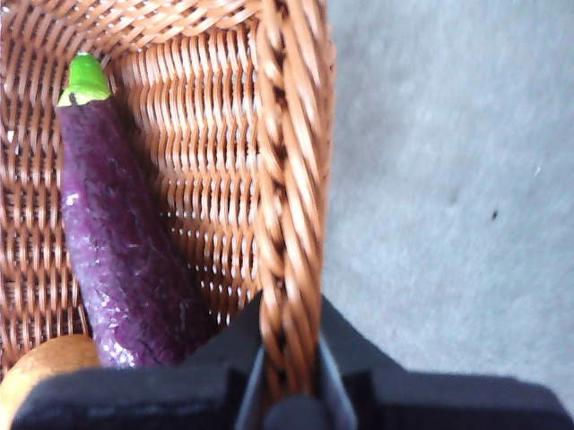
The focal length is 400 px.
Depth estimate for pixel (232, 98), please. Approx. 18 cm.
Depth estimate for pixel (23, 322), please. Approx. 20 cm.
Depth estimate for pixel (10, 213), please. Approx. 20 cm.
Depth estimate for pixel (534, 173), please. Approx. 23 cm.
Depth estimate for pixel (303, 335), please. Approx. 9 cm.
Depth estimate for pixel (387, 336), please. Approx. 26 cm.
